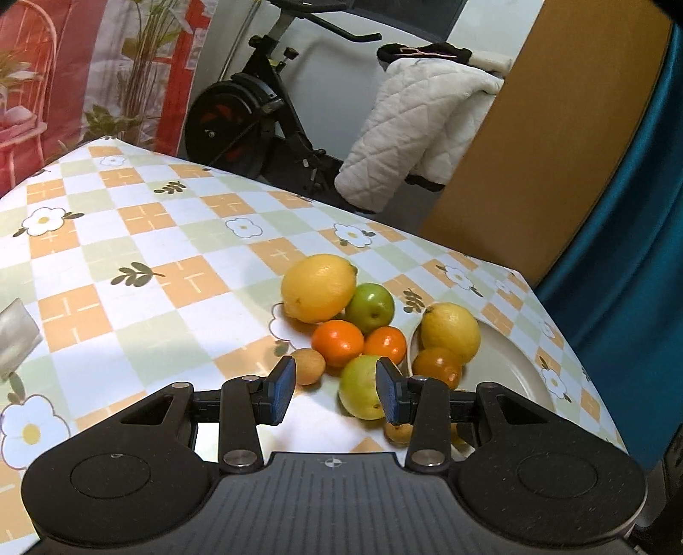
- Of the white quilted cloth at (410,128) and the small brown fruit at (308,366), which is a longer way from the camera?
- the white quilted cloth
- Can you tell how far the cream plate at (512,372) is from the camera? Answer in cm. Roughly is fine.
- 32 centimetres.
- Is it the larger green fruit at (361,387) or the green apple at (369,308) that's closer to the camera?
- It's the larger green fruit.
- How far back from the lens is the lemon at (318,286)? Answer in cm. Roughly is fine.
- Roughly 25 centimetres from the viewpoint.
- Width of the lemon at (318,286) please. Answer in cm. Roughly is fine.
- Somewhere near 6 centimetres.
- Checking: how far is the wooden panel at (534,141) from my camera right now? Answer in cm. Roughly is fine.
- That's 52 centimetres.
